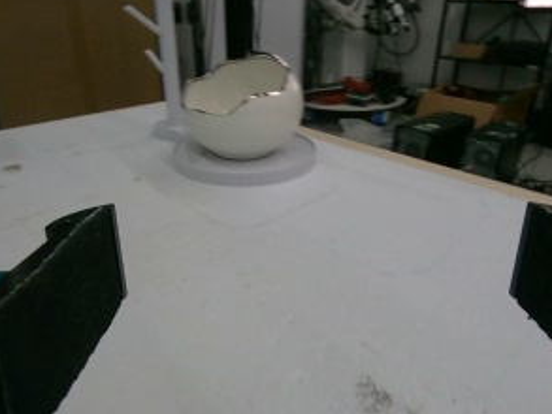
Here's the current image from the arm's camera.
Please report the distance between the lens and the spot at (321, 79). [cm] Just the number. 341.5
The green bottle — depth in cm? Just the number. green bottle not found
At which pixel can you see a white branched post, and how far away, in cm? (166, 42), 51.9 cm
